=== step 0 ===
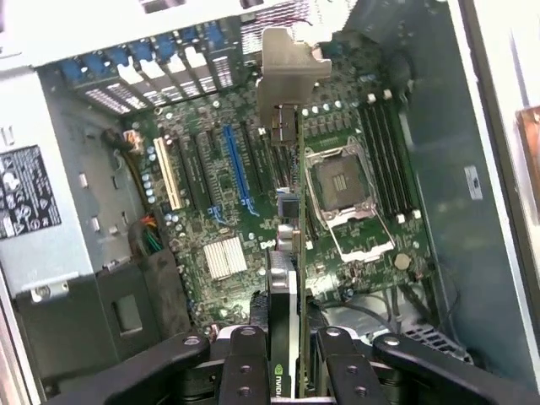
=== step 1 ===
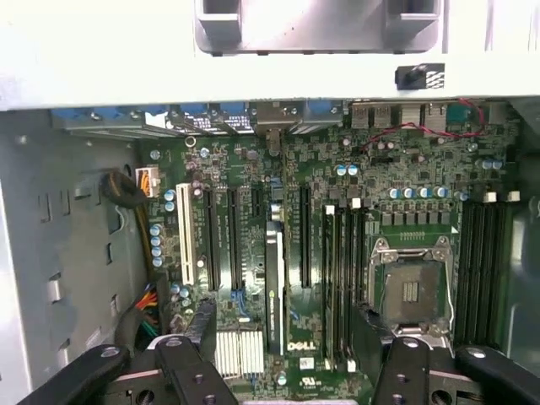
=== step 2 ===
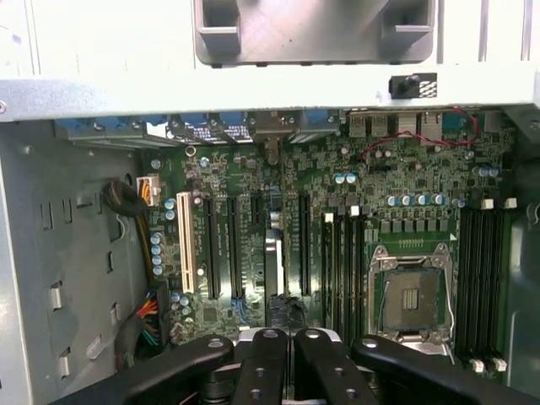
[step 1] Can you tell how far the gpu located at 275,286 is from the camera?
22.4 centimeters

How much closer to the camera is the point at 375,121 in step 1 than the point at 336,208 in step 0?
14.1 centimeters

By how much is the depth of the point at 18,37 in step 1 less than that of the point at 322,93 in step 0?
28.0 centimeters

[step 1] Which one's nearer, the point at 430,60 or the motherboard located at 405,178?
the point at 430,60

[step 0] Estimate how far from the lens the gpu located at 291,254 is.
15.2 centimeters

